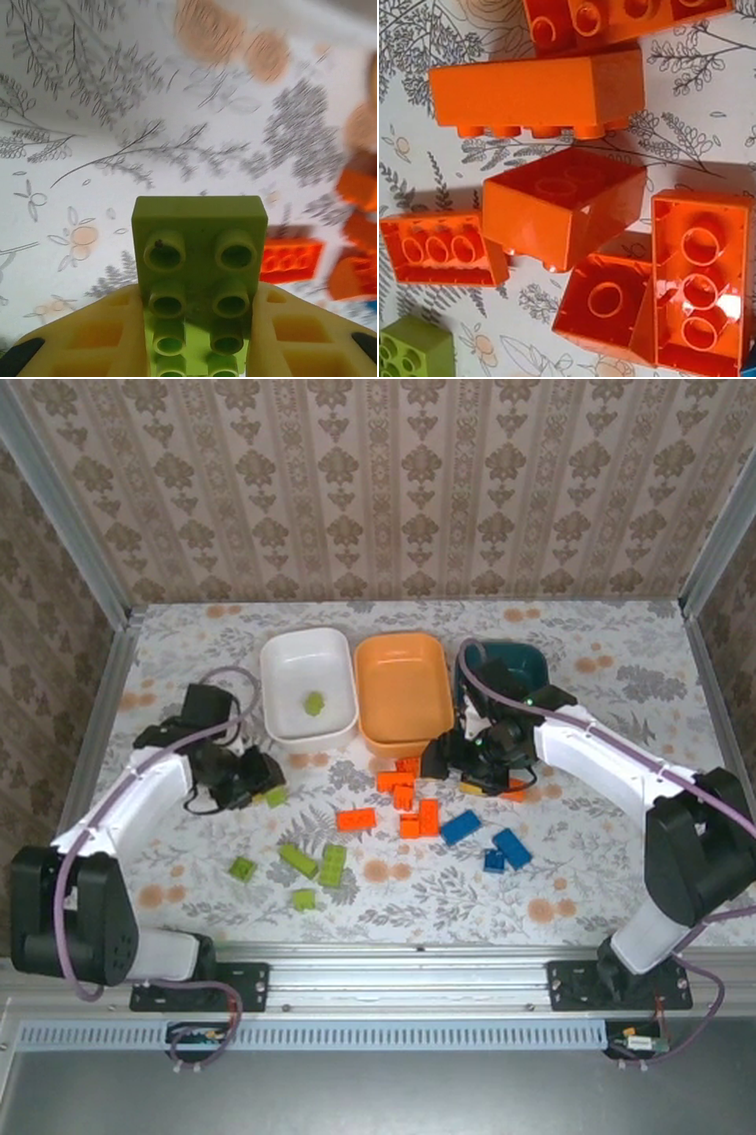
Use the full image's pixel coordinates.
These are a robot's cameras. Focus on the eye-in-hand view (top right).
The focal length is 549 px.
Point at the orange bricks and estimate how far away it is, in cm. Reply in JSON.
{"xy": [574, 212], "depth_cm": 15.1}
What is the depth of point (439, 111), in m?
0.183
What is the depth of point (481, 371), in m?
0.273
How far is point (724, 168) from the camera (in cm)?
17.4
